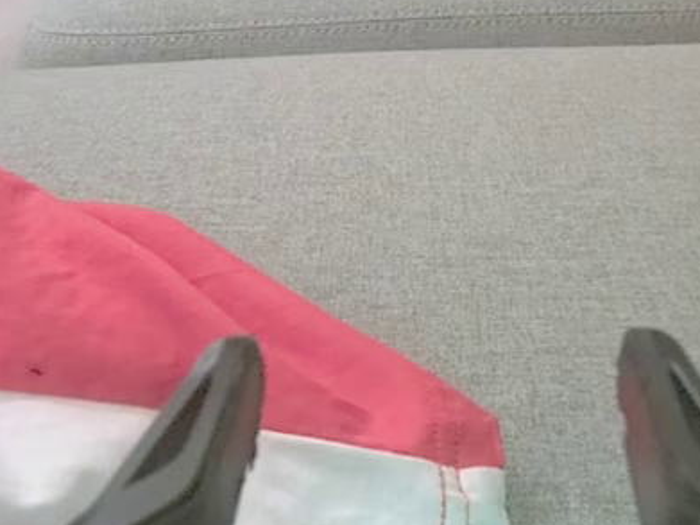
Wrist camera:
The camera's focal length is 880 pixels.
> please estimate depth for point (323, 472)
7 inches.
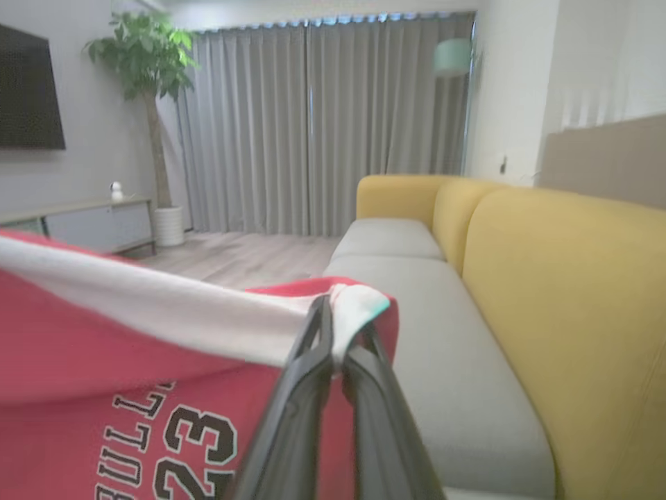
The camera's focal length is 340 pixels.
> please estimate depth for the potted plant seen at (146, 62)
113 inches.
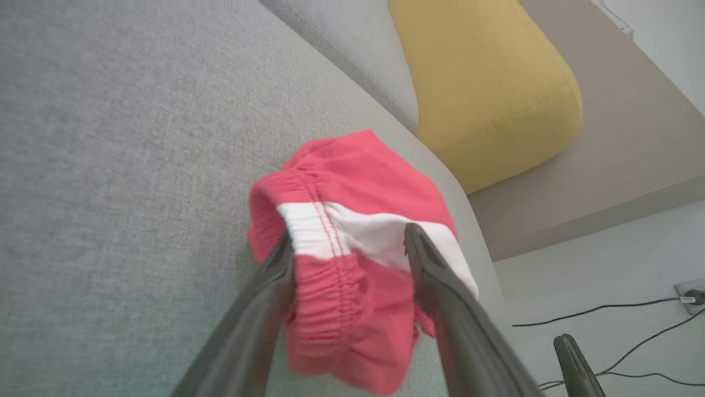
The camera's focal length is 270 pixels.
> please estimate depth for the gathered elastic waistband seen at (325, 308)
4 inches.
